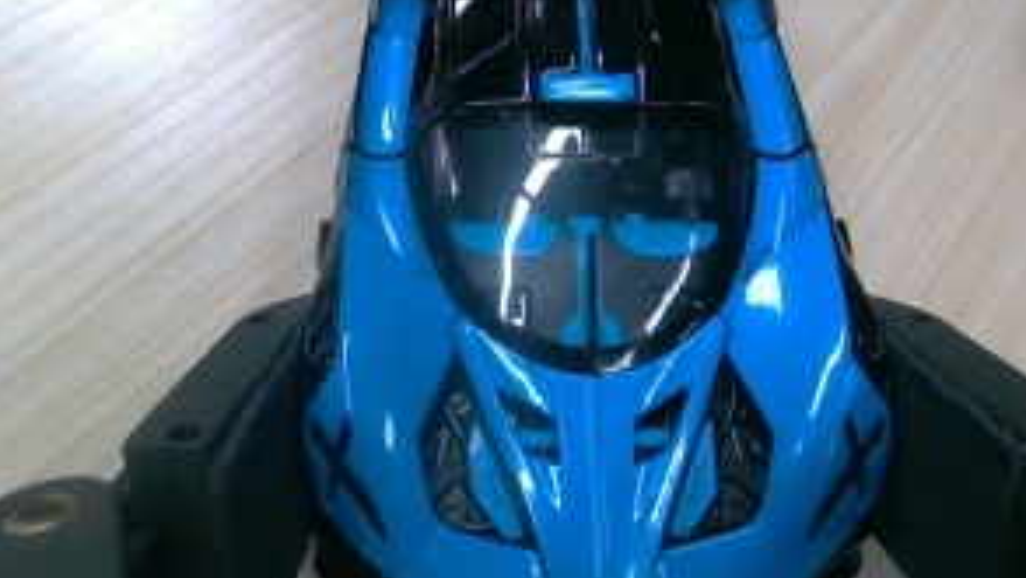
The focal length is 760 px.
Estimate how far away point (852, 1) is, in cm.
15.3
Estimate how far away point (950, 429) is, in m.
0.07
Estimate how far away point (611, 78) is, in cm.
8.5
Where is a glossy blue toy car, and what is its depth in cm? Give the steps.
Position in the image: (597, 387)
Edge pixels: (320, 289), (859, 289)
Size in the image = 859 − 320 = 539 px
Real size ≈ 5.9 cm
Depth = focal length × real size ÷ size in the image = 760 × 5.9 ÷ 539 = 8.3 cm
